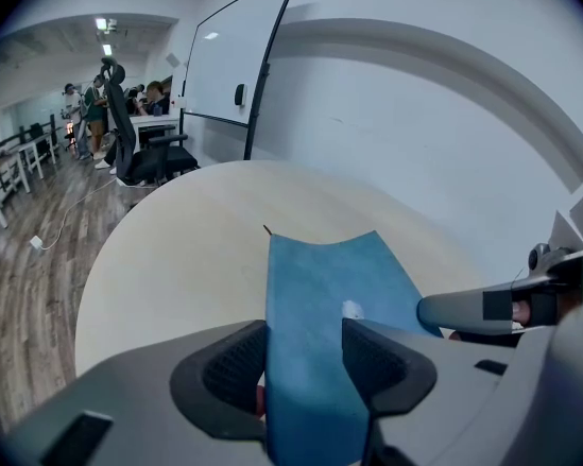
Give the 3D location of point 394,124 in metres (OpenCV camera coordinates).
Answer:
(0.478, -0.527, 0.599)

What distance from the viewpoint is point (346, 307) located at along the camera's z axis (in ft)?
0.415

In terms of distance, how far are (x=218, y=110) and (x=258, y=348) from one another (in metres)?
1.276

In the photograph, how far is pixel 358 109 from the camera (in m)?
0.679

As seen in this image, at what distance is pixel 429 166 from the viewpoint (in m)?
0.559

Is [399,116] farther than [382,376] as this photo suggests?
Yes

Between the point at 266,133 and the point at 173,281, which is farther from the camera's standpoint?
the point at 266,133

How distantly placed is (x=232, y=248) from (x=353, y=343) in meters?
0.178

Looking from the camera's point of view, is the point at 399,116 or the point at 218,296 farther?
the point at 399,116

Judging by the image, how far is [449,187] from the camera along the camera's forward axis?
523mm

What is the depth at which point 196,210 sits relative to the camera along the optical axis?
25.7cm

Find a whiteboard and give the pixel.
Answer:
[232,57]

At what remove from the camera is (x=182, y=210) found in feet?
0.817

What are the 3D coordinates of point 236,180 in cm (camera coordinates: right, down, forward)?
(-13.8, -13.0, 38.5)

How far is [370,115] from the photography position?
65.5cm

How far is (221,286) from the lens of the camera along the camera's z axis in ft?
0.537

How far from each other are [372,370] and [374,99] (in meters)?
0.994

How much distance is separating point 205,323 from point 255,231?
148mm
